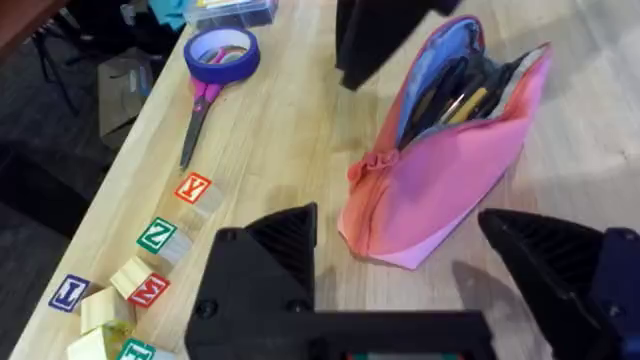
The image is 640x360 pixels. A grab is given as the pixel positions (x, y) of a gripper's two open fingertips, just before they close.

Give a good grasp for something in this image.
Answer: [[187, 217], [222, 185]]

